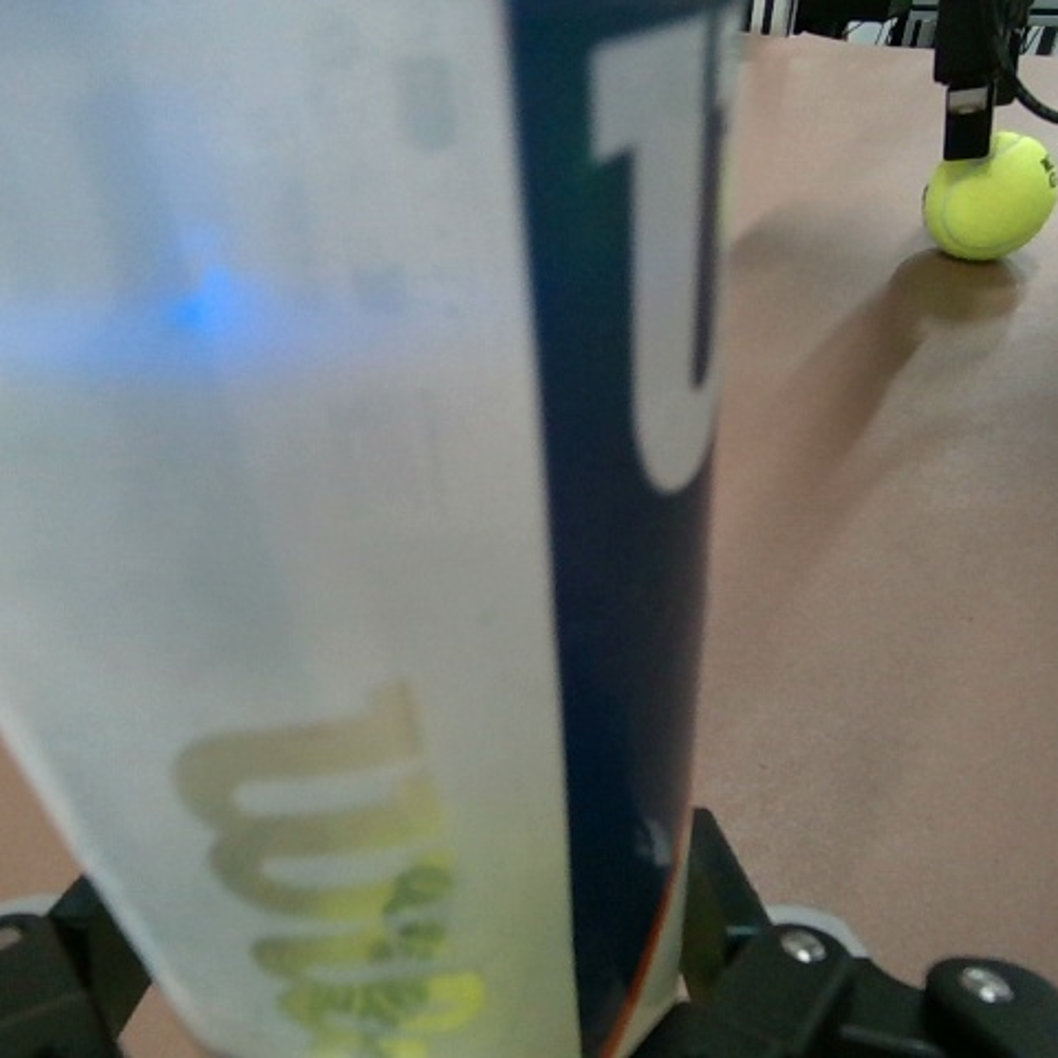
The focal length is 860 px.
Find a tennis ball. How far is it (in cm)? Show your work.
Pixel: (988, 203)
Edges: (970, 159), (1018, 248)
Size in pixels = sqrt((1018 - 970)^2 + (248 - 159)^2) = 101 px
True size: about 5.6 cm
Depth = focal length * true size / size in pixels = 860 * 5.6 / 101 = 47.7 cm
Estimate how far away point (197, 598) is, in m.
0.073
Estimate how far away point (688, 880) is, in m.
0.134
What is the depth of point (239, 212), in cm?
6.3
